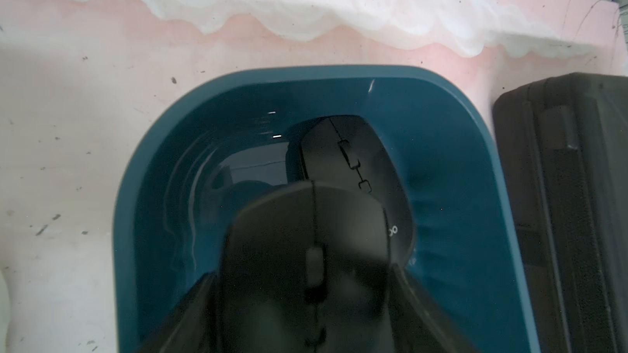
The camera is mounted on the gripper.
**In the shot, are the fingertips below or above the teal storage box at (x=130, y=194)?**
Below

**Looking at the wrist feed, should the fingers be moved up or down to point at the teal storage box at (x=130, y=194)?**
up

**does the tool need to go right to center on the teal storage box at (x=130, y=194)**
No

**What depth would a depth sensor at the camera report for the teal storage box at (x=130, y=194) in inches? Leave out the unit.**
3.1

